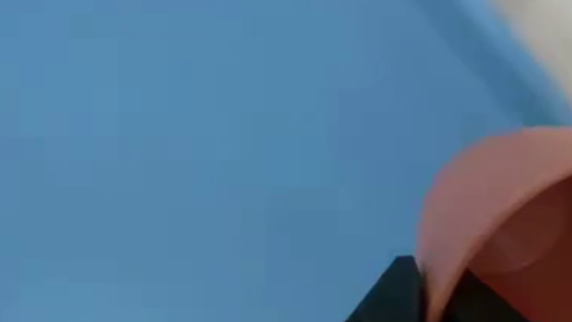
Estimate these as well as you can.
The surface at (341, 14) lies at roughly 22.8 cm from the camera.
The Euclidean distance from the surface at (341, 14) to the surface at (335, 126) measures 5.0 cm.
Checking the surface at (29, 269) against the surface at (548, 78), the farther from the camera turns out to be the surface at (29, 269).
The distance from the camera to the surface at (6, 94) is 28.4 cm.
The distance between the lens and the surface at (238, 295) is 25.9 cm.
